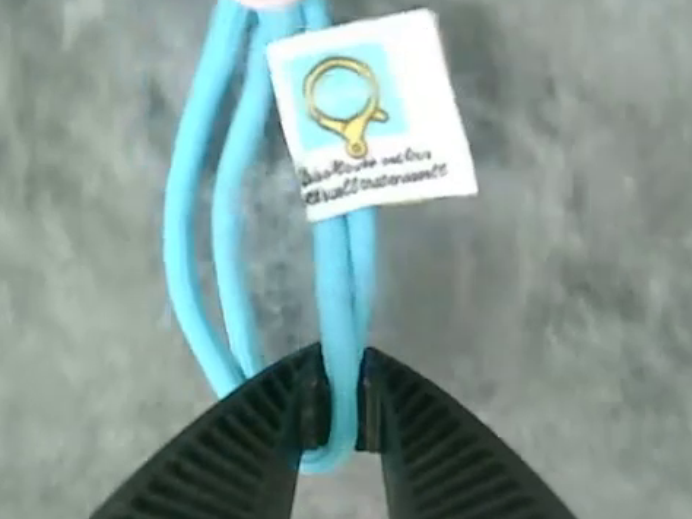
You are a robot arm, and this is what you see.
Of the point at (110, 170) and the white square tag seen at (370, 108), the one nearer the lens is the white square tag seen at (370, 108).
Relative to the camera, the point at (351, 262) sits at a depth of 116 millimetres.
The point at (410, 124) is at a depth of 109 millimetres.
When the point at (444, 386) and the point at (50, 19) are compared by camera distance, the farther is the point at (444, 386).
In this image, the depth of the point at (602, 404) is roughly 143 millimetres.
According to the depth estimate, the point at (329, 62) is 110 millimetres from the camera.
